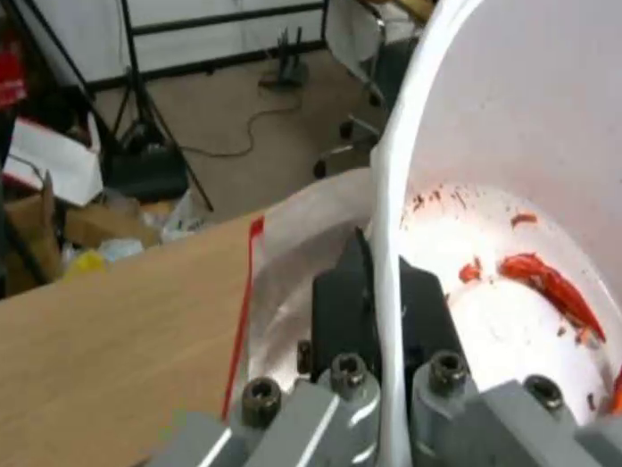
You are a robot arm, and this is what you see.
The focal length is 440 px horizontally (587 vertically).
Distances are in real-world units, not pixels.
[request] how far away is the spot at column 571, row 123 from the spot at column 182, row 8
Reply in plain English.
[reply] As the crow flies, the spot at column 182, row 8 to the spot at column 571, row 123 is 9.3 feet.
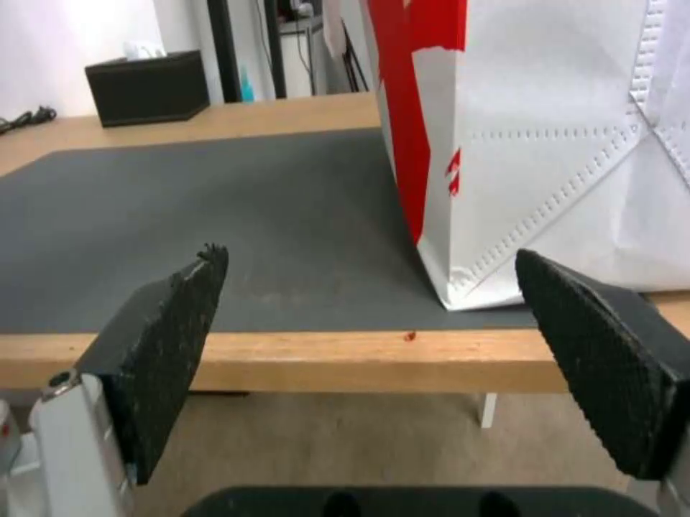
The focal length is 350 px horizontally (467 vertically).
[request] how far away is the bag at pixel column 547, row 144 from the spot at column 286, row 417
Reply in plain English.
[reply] As the crow flies, the spot at column 286, row 417 to the bag at pixel column 547, row 144 is 3.7 feet.
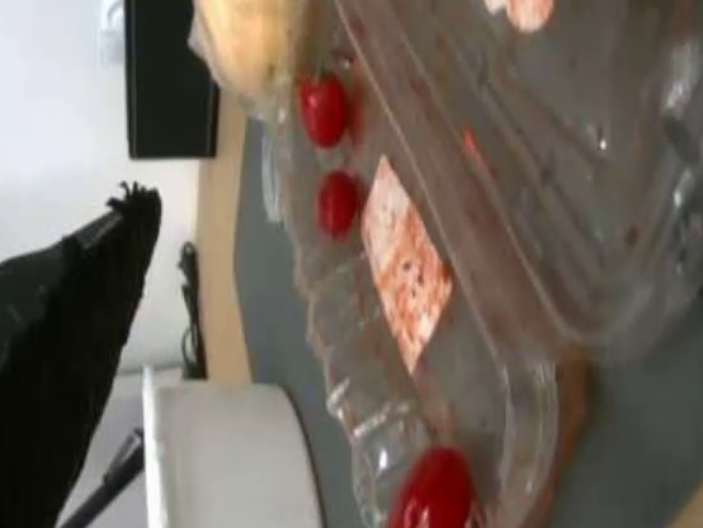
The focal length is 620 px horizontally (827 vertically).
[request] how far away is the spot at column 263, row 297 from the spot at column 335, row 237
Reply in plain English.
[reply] As the crow flies, the spot at column 335, row 237 to the spot at column 263, row 297 is 0.8 feet.
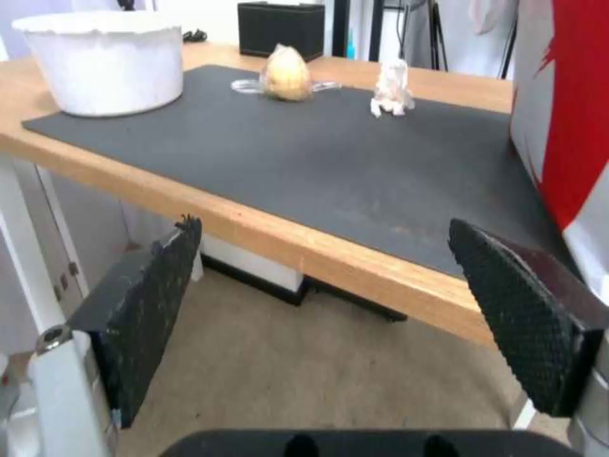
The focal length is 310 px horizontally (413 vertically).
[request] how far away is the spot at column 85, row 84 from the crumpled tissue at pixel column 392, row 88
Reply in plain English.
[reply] As the crow flies, the crumpled tissue at pixel column 392, row 88 to the spot at column 85, row 84 is 1.5 feet.
